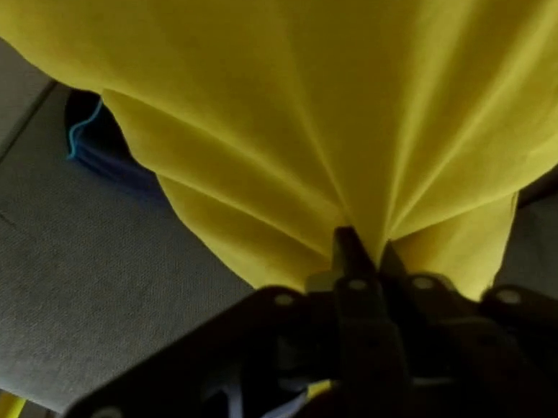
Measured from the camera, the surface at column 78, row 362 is 22.5 inches away.
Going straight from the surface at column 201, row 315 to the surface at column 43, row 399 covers 7.8 inches.
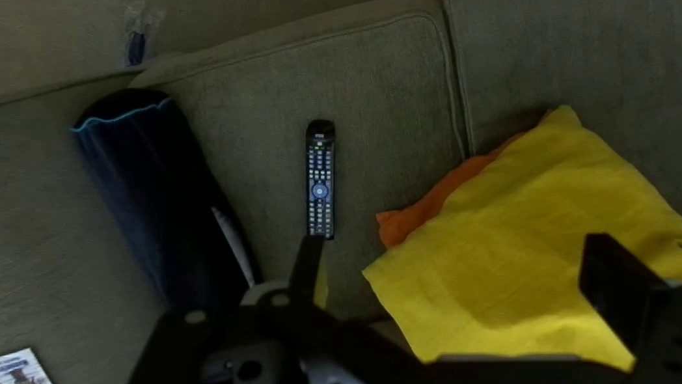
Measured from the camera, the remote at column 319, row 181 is 32.4 inches away.
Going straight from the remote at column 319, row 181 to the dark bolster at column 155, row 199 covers 10.3 inches.
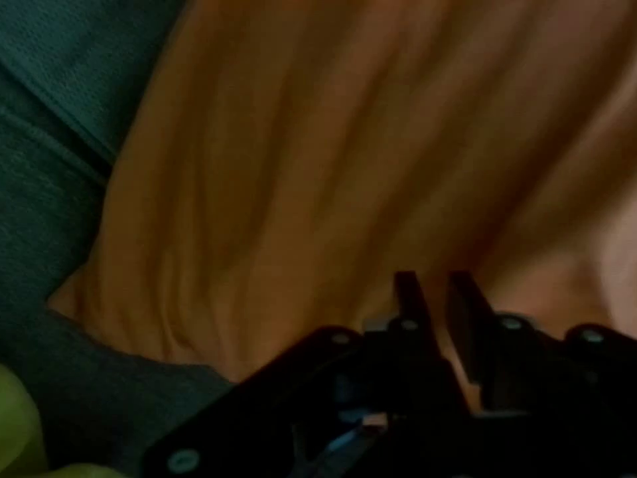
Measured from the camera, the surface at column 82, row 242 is 12.0 inches away.
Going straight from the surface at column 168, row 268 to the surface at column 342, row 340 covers 6.9 inches.
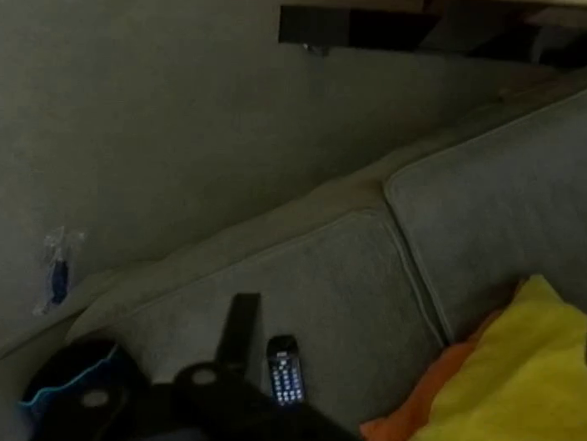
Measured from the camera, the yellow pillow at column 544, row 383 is 28.0 inches away.
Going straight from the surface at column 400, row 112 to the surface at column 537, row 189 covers 19.9 inches.
